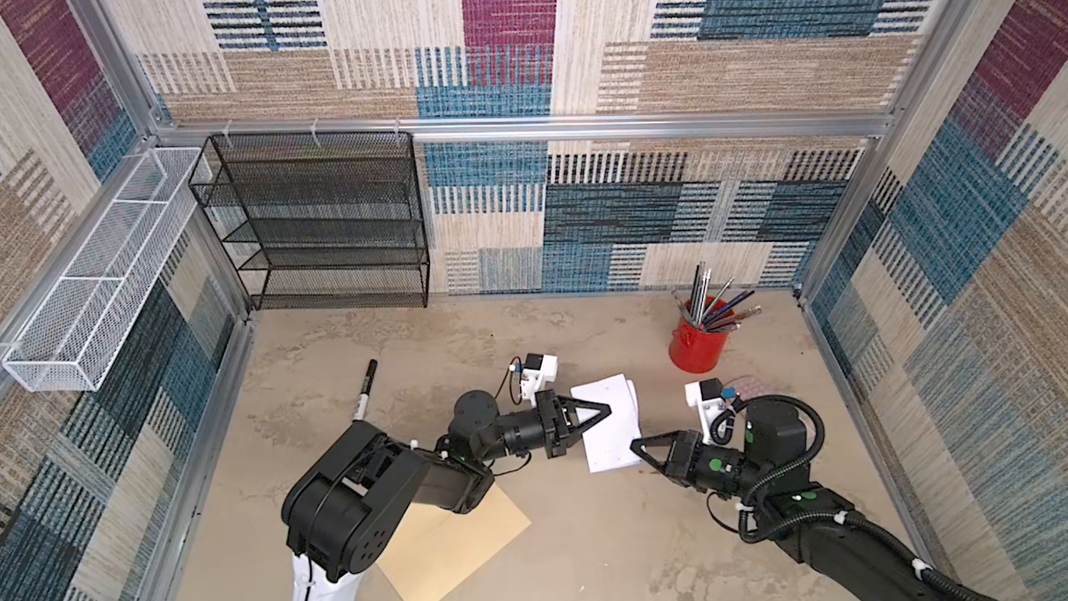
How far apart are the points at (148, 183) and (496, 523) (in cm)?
74.5
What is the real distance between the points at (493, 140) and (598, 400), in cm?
47.5
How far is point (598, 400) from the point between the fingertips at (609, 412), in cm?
2.2
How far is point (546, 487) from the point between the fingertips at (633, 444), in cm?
18.8
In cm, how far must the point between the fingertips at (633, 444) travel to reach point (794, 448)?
22.7
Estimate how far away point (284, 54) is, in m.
0.866
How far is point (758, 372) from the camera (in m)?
1.100
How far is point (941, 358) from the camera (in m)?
0.892
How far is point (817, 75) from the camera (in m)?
0.917
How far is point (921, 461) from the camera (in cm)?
94.3
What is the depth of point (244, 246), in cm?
115.6
